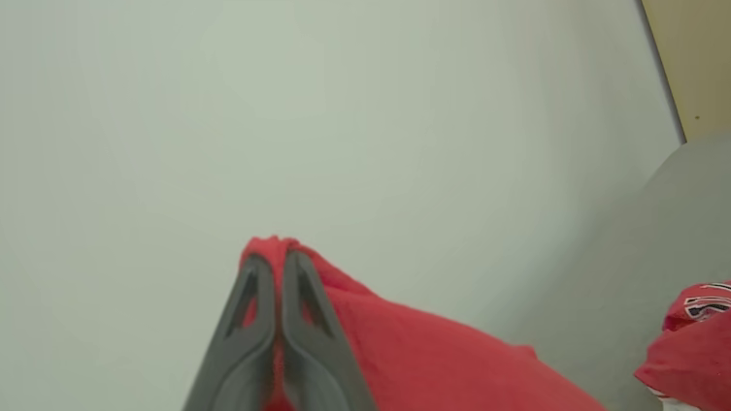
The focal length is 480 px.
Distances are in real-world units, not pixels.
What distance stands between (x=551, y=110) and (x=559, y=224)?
0.977 ft

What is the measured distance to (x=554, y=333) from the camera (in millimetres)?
686

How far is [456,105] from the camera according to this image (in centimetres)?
107.9

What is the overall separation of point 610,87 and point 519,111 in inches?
19.70

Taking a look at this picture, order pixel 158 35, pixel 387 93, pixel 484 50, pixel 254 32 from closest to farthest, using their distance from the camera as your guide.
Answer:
pixel 158 35
pixel 254 32
pixel 387 93
pixel 484 50

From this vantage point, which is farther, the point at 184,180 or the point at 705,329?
the point at 184,180

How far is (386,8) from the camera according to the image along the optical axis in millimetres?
968

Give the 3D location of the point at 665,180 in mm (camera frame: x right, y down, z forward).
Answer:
(607, -50, 1061)

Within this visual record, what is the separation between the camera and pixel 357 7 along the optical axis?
921mm

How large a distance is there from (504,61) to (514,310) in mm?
592

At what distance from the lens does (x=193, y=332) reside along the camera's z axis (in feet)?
2.143

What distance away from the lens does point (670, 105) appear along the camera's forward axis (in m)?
1.840

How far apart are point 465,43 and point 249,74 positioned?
0.568m

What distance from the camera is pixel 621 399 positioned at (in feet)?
1.751

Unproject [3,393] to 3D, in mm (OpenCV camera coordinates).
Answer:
(-425, 225, 495)

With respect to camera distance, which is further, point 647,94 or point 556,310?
point 647,94

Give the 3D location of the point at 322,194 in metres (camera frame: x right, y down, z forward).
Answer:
(-0.073, -0.018, 0.826)

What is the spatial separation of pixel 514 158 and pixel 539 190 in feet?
0.396

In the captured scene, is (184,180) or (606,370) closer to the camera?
(606,370)

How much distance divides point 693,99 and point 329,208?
1.539 m

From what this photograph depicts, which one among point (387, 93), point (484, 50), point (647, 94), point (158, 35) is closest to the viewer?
point (158, 35)

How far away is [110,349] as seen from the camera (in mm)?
578

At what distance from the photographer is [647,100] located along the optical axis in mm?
1727
